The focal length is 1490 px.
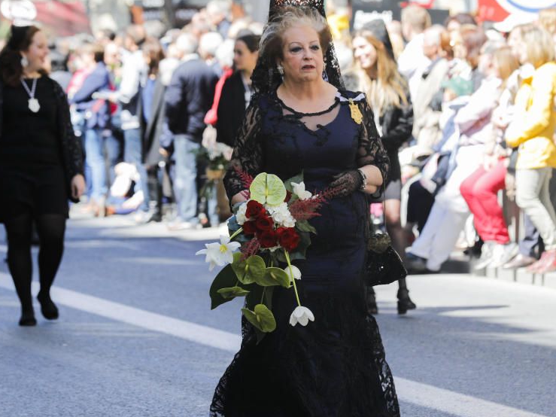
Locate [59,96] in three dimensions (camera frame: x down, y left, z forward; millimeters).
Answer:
(-779, 1522, 10404)

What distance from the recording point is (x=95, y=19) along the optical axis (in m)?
63.5

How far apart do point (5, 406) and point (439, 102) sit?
24.2 ft

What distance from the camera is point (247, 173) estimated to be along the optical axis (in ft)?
21.2

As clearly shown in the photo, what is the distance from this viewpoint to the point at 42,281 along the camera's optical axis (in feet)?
34.2

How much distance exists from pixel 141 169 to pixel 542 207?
7323 millimetres

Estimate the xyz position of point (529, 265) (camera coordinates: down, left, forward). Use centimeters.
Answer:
(50, -220, 1300)

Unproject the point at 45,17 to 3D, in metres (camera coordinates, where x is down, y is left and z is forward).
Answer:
(-7.48, 9.12, 58.52)

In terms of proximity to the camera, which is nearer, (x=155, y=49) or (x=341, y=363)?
(x=341, y=363)

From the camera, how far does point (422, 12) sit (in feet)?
55.3

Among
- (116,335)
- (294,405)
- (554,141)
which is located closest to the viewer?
(294,405)

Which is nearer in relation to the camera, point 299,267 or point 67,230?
point 299,267

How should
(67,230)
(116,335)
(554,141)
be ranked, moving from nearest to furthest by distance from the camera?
1. (116,335)
2. (554,141)
3. (67,230)

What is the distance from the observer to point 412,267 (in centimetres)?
1343

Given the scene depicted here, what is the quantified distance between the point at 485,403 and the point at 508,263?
5664 millimetres

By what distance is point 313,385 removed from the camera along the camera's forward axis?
20.3 ft

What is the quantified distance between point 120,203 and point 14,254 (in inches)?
373

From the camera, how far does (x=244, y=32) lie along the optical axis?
45.5ft

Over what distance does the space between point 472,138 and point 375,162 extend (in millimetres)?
6894

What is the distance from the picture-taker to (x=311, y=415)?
6.13 m

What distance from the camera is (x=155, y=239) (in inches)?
651

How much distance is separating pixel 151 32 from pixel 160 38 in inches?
92.1

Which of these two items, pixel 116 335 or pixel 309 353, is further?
pixel 116 335
